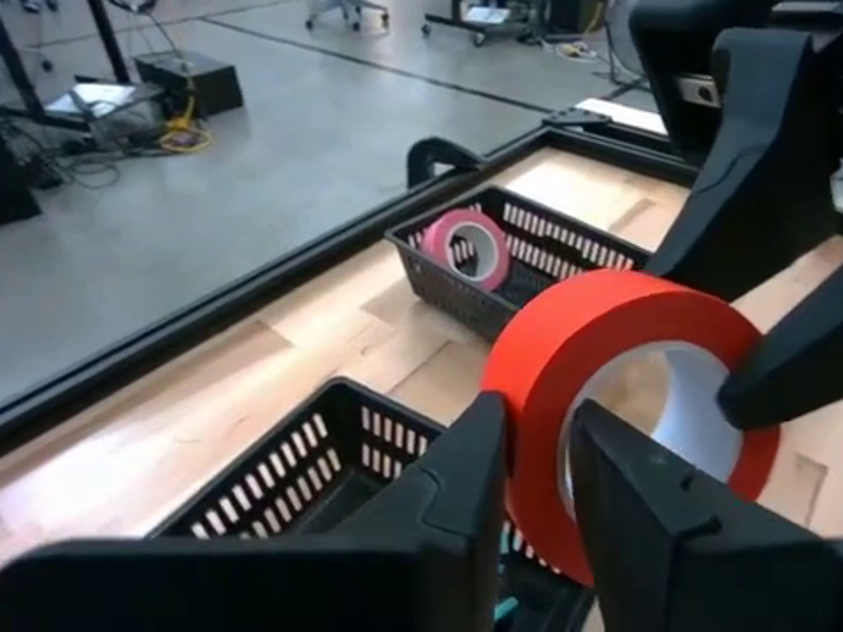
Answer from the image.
[request] What lateral offset separates the small black basket seen at column 561, row 248 from the gripper's fingertips?
A) 4.4 cm left
B) 4.4 cm right
[reply] B) 4.4 cm right
[request] The red tape roll seen at column 608, row 315 is the target. How far do I shift sideways and vertically to align?
A) 1.2 cm right and 2.2 cm down
B) 1.2 cm right and 2.2 cm up
[reply] B) 1.2 cm right and 2.2 cm up
[request] How far must the jaws travel forward to reach the level of the small black basket seen at column 561, row 248?
A) 31.9 cm
B) 7.5 cm
C) 15.4 cm
[reply] A) 31.9 cm
